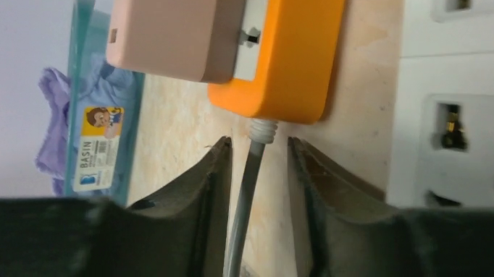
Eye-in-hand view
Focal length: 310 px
If this image were projected onto a see-through screen, is the white plastic power strip at (482, 59) on the right or left for viewers behind the screen?
a) left b) right
a
To tow the white plastic power strip at (482, 59) closer to the centre of the photo, which side of it should the rope be tied to, left or right?
a) left b) right
a
